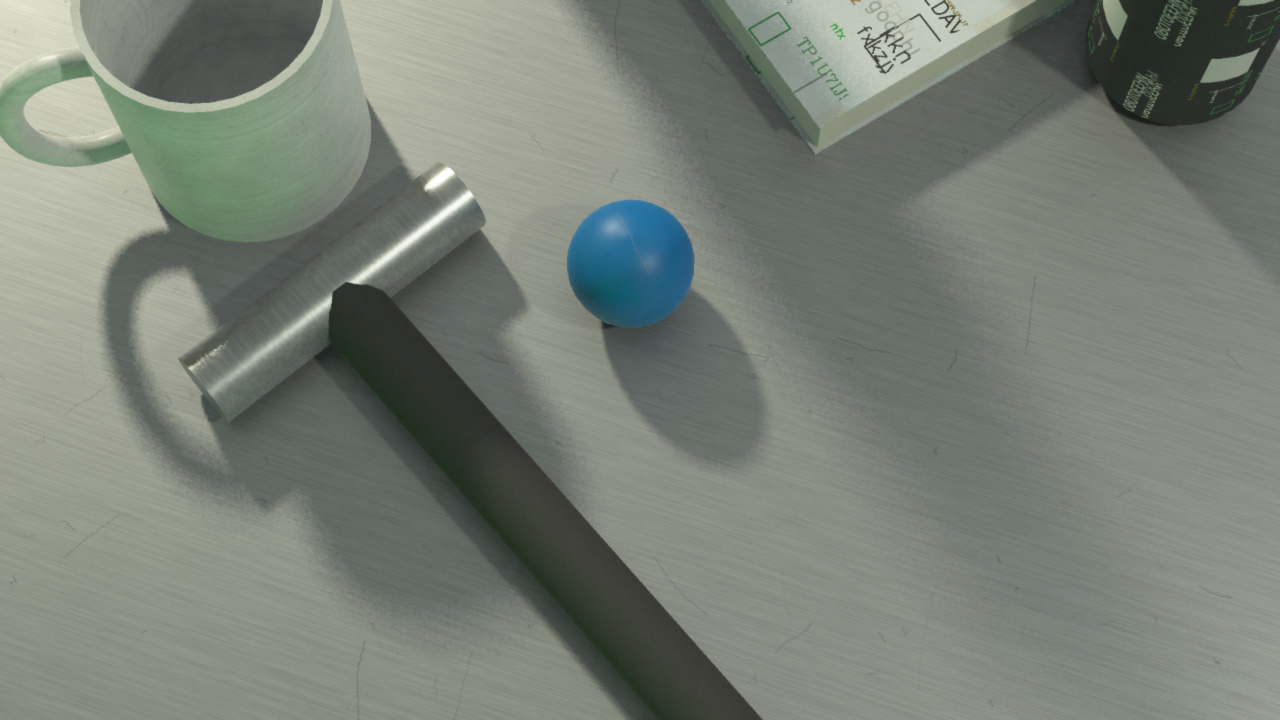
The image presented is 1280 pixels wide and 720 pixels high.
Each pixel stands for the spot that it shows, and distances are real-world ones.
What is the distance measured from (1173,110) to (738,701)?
258 millimetres

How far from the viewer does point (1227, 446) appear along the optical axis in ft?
2.412

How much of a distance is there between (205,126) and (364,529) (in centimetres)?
14.3

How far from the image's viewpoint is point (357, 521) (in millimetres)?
728

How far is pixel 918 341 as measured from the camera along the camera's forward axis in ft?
2.457

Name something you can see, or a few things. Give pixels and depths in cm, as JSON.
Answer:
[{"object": "ball", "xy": [630, 263], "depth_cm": 71.5}, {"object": "hammer", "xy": [457, 430], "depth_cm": 71.2}]

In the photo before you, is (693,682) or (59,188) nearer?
(693,682)

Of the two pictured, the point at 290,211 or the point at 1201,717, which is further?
the point at 290,211

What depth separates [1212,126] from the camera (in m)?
0.777

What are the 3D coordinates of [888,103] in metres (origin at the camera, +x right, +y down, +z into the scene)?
(0.088, -0.091, 0.778)

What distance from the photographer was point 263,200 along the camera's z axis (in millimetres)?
735

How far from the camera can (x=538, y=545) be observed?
27.55 inches

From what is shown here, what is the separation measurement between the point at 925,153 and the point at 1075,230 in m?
0.059

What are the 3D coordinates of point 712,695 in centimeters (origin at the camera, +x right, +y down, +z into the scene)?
(2.2, 10.4, 68.1)

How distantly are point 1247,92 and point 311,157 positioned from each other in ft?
1.063

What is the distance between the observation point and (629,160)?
0.774 metres

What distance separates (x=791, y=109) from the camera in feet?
2.550

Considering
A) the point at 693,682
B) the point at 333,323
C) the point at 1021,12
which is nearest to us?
the point at 693,682
